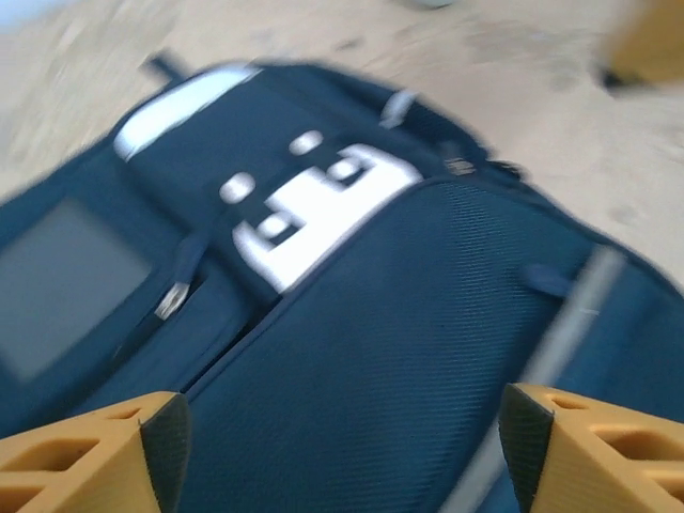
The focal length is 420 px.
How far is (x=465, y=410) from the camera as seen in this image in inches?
6.65

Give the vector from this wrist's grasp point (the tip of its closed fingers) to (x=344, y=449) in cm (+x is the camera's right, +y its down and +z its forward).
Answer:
(0.2, 4.4, 7.1)

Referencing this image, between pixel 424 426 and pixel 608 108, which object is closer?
pixel 424 426

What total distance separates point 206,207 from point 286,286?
0.08 meters

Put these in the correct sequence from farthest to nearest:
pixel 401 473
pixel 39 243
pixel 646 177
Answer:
1. pixel 646 177
2. pixel 39 243
3. pixel 401 473

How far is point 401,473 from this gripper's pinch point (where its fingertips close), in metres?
0.09

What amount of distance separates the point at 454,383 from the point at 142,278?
17.2 cm

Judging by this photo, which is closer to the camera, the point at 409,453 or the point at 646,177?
the point at 409,453

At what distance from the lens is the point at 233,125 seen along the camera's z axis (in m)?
0.28

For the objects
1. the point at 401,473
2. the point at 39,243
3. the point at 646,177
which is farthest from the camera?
the point at 646,177

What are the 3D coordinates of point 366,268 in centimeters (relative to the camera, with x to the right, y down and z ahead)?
(1.4, 0.7, 20.9)

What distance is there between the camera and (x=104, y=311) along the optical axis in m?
0.22

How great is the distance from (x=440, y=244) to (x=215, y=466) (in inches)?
5.63

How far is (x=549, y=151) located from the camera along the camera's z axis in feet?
1.25

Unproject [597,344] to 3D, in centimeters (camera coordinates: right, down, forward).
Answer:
(10.6, 3.7, 16.7)

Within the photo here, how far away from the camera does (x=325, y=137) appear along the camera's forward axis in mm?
277

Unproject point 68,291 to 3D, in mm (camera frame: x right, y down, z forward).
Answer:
(-148, 21, 228)

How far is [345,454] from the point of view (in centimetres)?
16.4

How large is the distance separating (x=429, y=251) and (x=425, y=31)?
0.35m

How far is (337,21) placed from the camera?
460 mm

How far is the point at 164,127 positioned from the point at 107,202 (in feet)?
0.21

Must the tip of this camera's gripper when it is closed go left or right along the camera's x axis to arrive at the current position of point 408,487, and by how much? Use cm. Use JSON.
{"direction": "right", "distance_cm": 2.6}

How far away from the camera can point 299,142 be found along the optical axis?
27.4 centimetres

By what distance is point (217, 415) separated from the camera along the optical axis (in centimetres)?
17.1

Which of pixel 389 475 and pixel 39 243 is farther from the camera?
pixel 39 243

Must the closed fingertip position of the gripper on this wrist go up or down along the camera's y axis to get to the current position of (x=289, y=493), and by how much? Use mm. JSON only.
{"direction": "down", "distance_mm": 57}

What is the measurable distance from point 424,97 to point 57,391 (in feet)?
1.23
